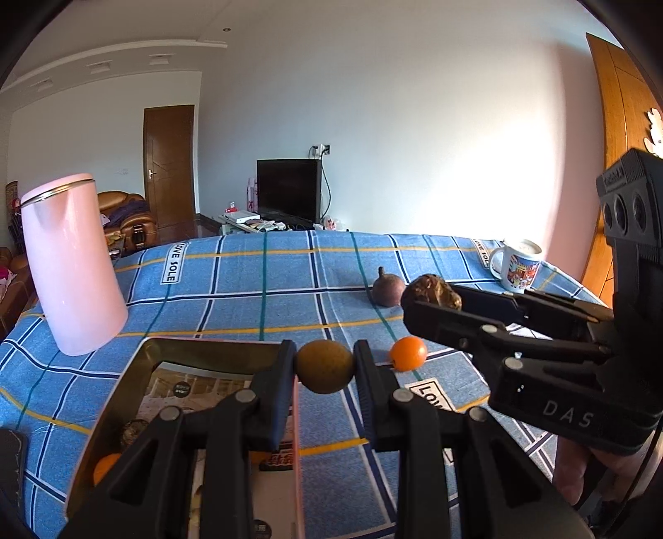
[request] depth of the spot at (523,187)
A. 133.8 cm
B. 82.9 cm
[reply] B.
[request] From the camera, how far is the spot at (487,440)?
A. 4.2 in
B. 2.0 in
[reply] B.
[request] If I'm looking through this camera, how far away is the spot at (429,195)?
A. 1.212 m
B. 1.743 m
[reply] A.
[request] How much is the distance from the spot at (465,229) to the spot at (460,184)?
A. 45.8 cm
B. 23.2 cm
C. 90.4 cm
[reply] B.
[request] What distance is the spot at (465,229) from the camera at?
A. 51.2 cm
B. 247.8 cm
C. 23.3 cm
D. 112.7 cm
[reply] D.
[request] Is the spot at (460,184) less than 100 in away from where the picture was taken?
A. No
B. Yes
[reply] B.
